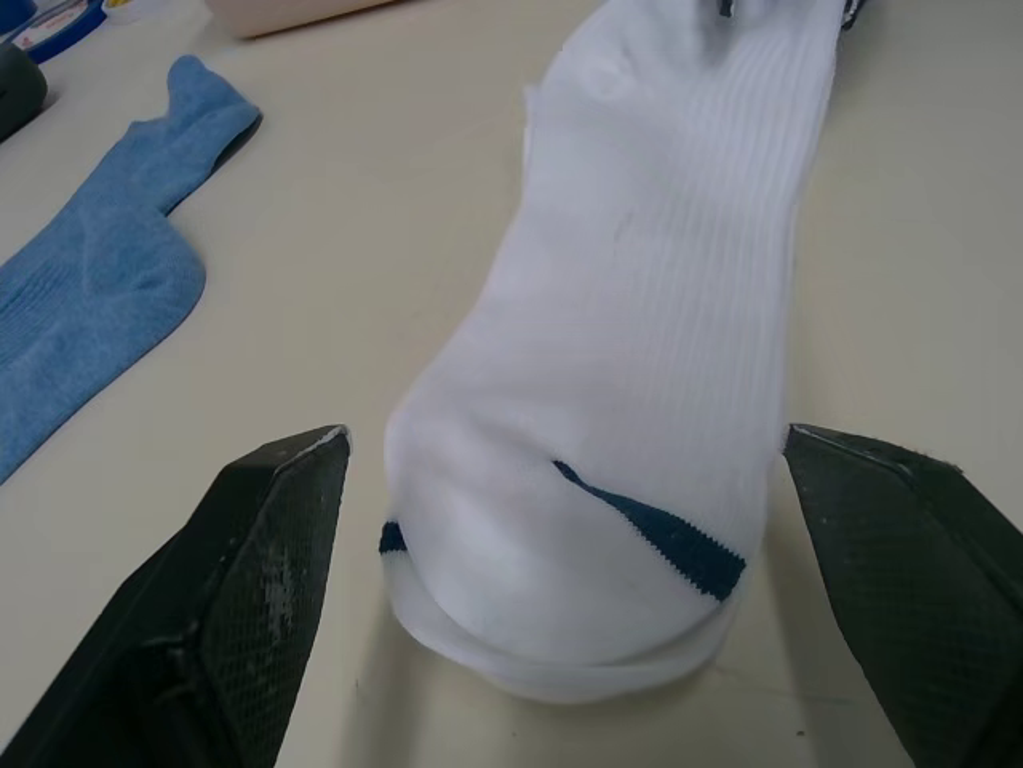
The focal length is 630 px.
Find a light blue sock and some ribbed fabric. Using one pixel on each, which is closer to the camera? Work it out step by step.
Light blue sock: at (107, 279), depth ≈ 23.6 cm
Ribbed fabric: at (616, 359), depth ≈ 14.4 cm
Comparison: 14.4 < 23.6
Answer: ribbed fabric
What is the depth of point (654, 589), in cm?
10.1
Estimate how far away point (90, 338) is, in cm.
22.6
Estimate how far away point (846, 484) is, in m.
0.083
